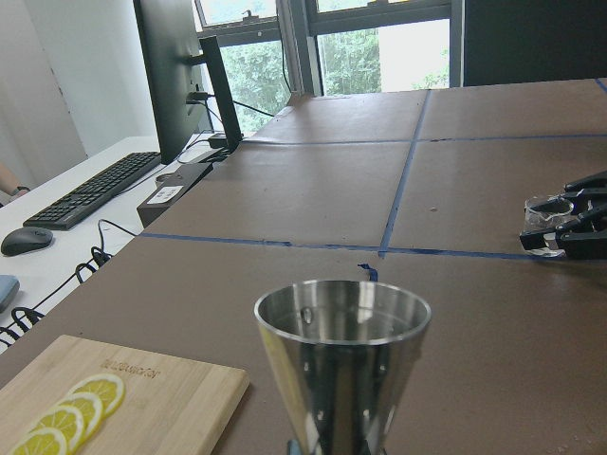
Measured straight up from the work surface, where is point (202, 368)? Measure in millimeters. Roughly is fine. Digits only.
17
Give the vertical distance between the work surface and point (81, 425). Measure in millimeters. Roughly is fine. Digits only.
28
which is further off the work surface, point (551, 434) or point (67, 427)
point (67, 427)
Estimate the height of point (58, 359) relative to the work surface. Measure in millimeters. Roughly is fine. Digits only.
18
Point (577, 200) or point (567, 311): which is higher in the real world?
point (577, 200)
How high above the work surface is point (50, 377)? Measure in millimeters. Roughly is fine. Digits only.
18
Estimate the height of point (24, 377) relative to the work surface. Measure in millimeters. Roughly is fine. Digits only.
18
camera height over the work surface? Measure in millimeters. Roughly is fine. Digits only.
329
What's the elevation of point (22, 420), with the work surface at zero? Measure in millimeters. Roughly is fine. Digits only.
18
